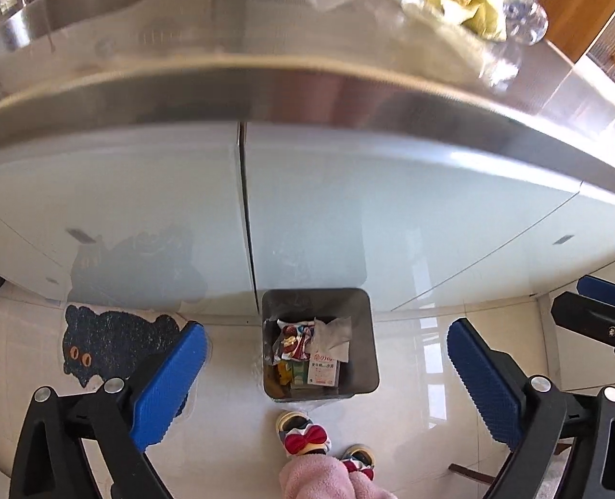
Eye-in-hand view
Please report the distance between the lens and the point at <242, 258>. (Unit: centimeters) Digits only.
38.2

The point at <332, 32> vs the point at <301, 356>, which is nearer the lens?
point at <332, 32>

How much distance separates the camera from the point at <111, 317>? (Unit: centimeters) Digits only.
77.3

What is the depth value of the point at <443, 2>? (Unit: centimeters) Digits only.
16.1

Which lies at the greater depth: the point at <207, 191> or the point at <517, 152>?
point at <207, 191>

